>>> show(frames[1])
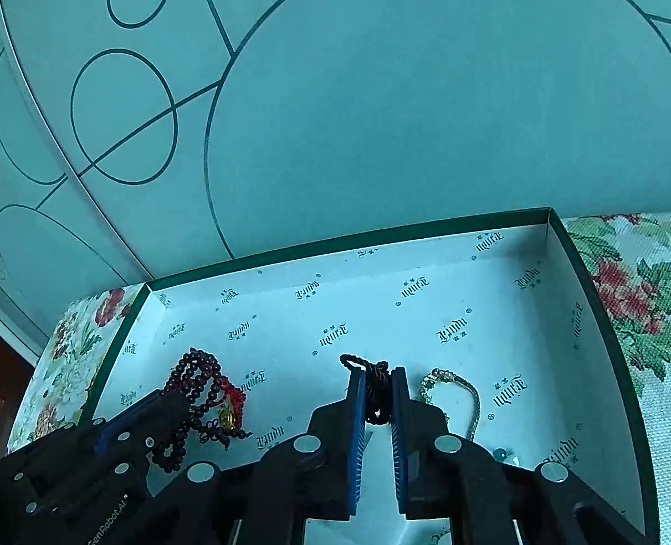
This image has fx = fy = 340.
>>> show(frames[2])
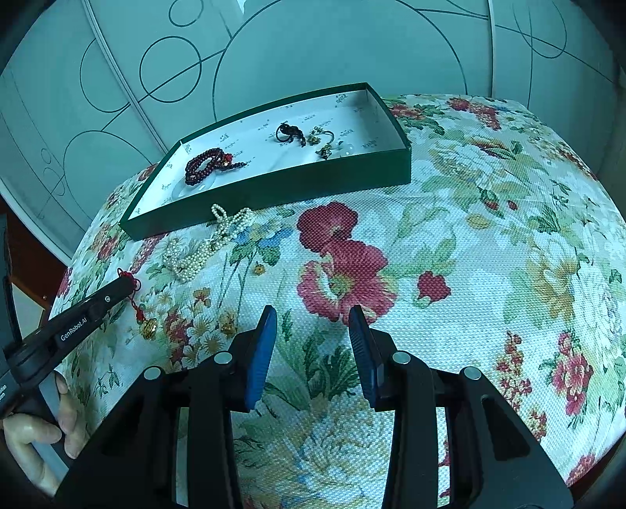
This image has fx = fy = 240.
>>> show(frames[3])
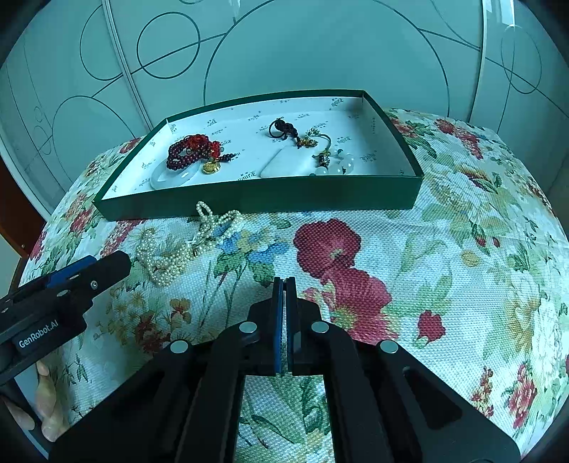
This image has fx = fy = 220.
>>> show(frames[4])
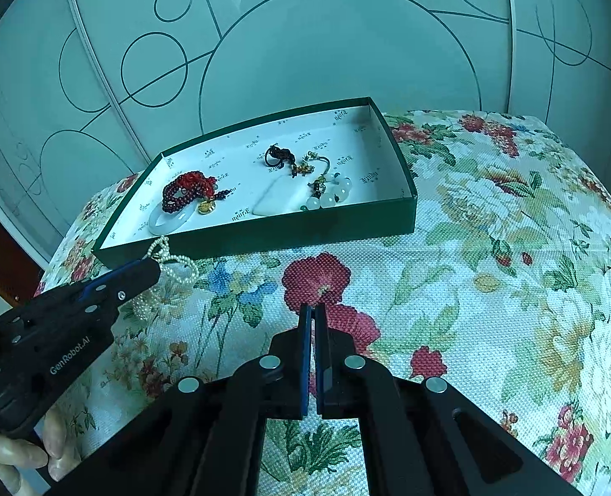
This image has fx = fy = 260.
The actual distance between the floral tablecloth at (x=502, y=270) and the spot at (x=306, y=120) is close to 11.3 inches.
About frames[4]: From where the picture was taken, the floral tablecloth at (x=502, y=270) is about 5.5 inches away.
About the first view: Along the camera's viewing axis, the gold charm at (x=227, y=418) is 7.2 inches out.
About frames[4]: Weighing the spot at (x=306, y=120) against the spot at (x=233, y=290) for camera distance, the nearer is the spot at (x=233, y=290).
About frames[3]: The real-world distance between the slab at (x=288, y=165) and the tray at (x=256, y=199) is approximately 2.4 inches.
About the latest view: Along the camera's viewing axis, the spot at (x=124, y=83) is 12.5 inches out.
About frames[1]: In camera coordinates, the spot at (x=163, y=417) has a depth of 5.9 inches.
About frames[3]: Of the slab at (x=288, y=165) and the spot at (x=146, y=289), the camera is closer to the spot at (x=146, y=289).
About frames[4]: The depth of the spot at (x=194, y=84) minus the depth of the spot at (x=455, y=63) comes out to 2.7 inches.
